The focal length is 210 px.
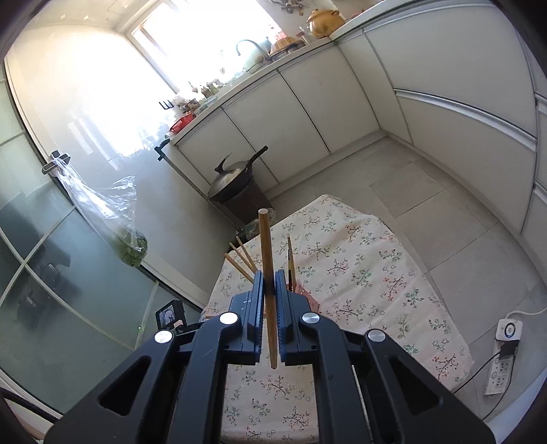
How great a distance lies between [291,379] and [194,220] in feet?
3.12

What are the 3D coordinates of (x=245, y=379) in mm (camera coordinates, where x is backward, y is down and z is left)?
(-391, 355, 58)

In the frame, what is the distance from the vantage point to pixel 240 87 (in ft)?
3.36

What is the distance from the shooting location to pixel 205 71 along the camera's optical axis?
1412 mm

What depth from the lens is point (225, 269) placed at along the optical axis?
29.80 inches

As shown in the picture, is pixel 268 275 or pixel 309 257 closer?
pixel 268 275

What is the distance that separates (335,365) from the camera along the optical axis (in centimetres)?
5.4

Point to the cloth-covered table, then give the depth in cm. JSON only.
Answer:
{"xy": [359, 273], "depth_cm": 42.8}

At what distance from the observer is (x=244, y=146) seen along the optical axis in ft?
4.12

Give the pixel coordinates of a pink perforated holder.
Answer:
(306,294)

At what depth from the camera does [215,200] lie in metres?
1.14

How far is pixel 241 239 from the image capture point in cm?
118.8

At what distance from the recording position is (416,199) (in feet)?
2.47

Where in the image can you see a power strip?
(504, 361)

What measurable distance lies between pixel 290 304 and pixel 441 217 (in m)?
0.84

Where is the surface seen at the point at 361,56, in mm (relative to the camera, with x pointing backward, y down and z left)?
(-722, -850, -456)

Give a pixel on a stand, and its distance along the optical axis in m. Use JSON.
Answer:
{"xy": [246, 206], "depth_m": 1.207}

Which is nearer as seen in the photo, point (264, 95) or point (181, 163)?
point (264, 95)

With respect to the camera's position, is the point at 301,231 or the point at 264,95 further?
the point at 264,95

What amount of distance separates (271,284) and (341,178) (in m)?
1.21

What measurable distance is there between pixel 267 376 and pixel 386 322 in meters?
0.27
